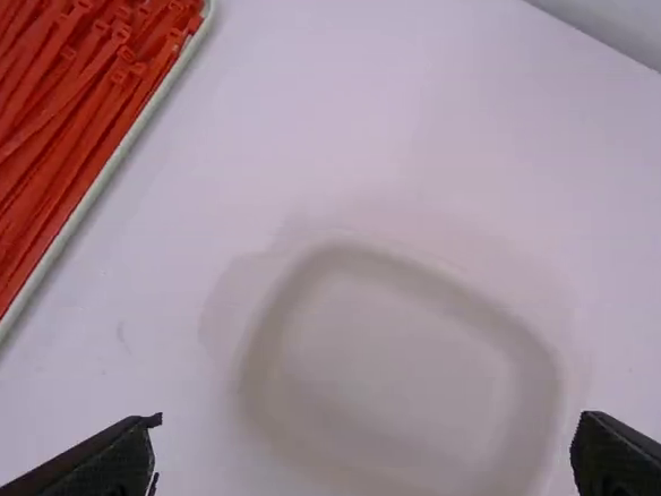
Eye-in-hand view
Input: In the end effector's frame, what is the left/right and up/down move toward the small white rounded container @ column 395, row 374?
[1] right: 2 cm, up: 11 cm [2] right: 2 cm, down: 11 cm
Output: 2
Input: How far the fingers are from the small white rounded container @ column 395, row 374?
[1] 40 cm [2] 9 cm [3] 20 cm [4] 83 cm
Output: 3
